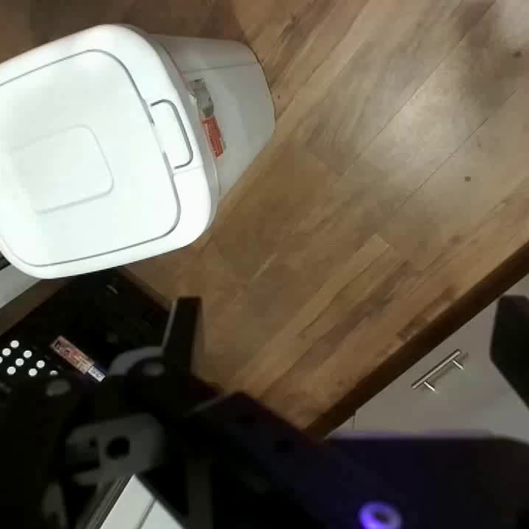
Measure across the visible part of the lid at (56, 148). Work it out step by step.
Real size ≈ 26.9 cm
Edge pixels: (25, 69), (98, 254)
Size in pixels = √((98 - 25)² + (254 - 69)²) = 199 px
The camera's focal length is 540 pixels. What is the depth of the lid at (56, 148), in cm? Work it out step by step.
Depth = focal length × real size / size in pixels = 540 × 26.9 / 199 = 73.0 cm
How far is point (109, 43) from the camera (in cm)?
67.8
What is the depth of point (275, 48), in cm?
117.3
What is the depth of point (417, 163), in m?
1.195
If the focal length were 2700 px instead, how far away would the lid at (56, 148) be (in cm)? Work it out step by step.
Depth = focal length × real size / size in pixels = 2700 × 26.9 / 199 = 365.0 cm
